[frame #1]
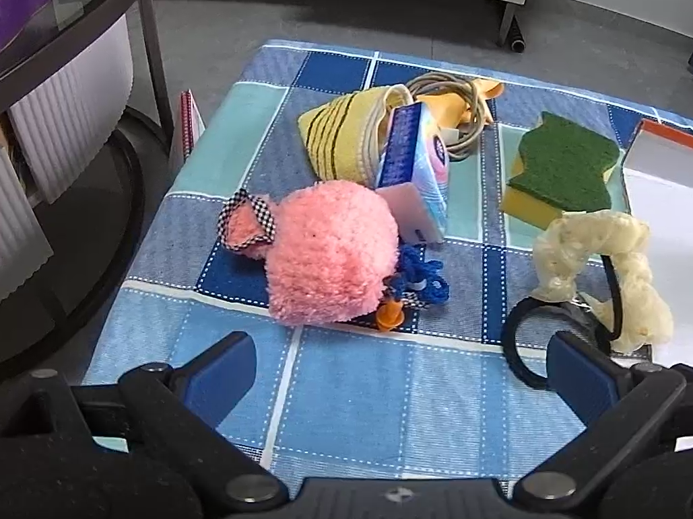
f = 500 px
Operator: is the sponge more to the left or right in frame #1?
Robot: right
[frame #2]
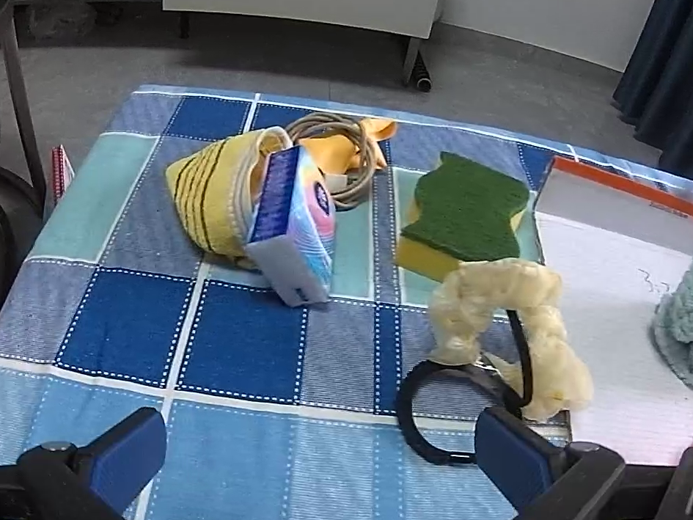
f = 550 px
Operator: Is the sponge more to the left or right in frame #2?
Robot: right
